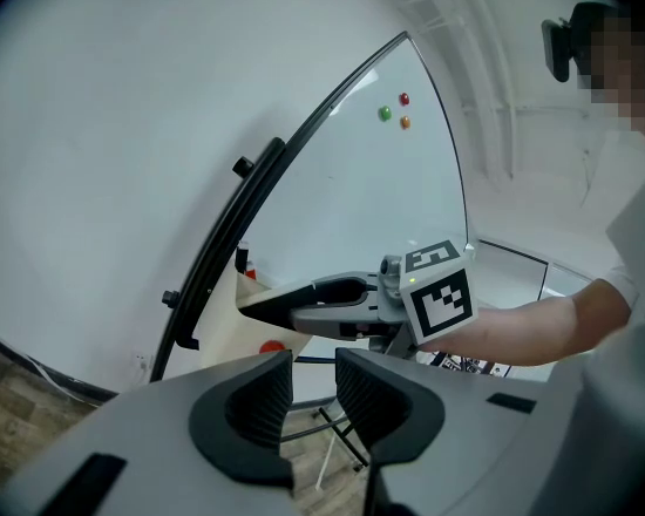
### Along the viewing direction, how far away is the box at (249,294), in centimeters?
Roughly 18.7 cm.

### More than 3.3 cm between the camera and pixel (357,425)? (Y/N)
Y.

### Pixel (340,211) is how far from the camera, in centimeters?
Roughly 30.9 cm.

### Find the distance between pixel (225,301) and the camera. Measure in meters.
Roughly 0.164 m.

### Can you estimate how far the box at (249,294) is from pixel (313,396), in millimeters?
Roughly 1293 mm.

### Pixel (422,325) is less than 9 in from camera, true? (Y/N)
Y.

